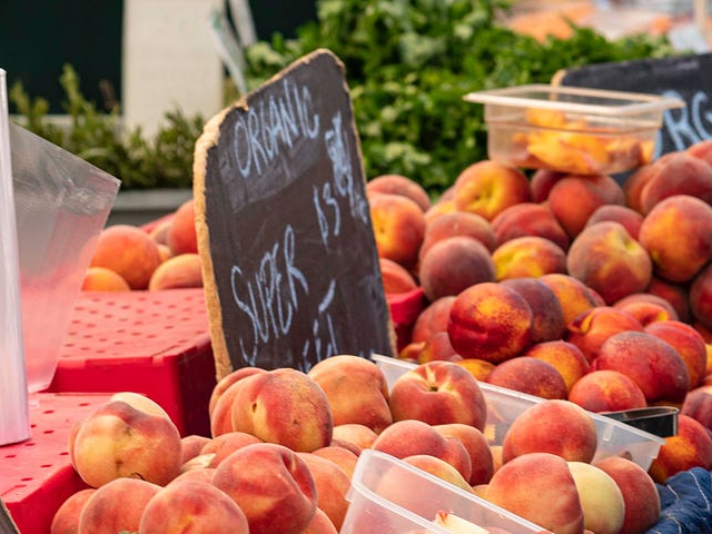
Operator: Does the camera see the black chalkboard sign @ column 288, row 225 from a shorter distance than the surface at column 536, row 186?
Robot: Yes
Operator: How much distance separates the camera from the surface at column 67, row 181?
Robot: 197.6 centimeters
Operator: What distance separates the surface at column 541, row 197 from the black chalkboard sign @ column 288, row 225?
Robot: 66.4 centimeters
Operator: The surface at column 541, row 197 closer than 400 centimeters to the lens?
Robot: Yes
